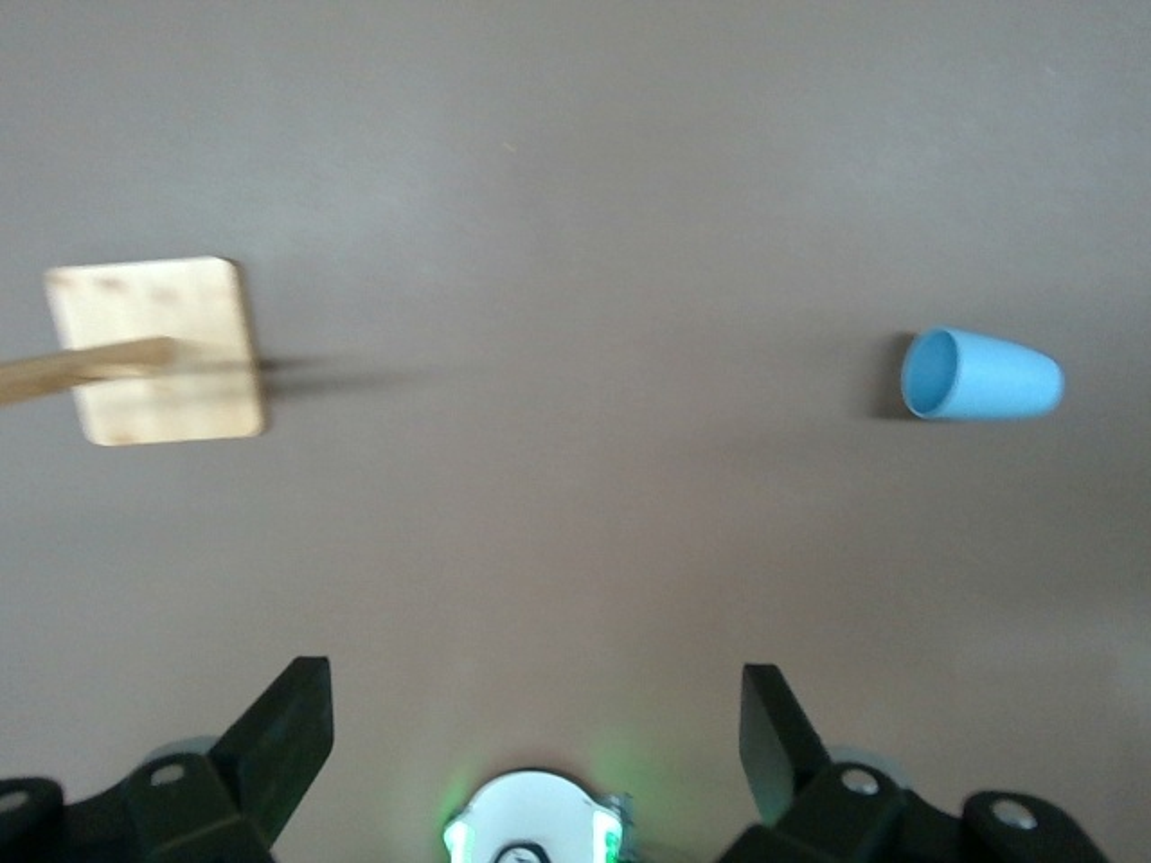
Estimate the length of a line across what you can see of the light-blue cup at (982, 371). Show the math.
True size ≈ 7.2 cm
Edges: (982, 335), (982, 419)
Apparent size = 419 − 335 = 84 px
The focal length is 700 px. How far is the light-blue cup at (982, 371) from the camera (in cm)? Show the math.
Distance from the camera = focal length × true size ÷ apparent size = 700 × 7.2 ÷ 84 = 60.0 cm
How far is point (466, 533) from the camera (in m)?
0.676
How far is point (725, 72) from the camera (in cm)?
57.7
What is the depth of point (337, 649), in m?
0.707
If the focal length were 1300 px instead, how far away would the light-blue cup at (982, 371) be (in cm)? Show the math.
Distance from the camera = focal length × true size ÷ apparent size = 1300 × 7.2 ÷ 84 = 111.4 cm
